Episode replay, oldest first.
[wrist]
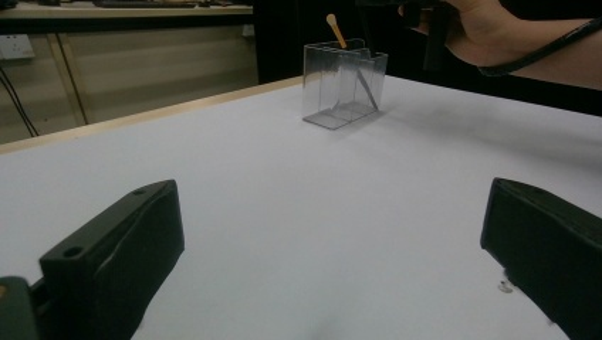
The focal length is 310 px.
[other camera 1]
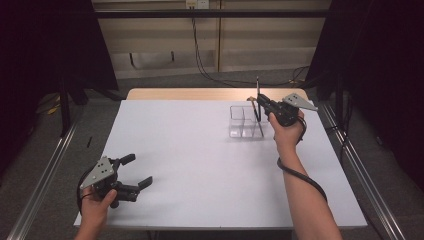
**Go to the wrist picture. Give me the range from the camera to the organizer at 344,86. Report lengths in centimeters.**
about 39.0 centimetres

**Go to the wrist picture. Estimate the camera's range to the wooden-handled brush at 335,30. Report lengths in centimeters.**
about 44.1 centimetres

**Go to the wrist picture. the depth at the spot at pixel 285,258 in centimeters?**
about 21.5 centimetres

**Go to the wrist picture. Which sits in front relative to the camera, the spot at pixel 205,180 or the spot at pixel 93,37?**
the spot at pixel 205,180

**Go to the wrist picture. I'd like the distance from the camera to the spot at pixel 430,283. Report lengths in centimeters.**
about 20.2 centimetres

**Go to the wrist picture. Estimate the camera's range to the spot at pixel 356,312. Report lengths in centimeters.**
about 18.0 centimetres

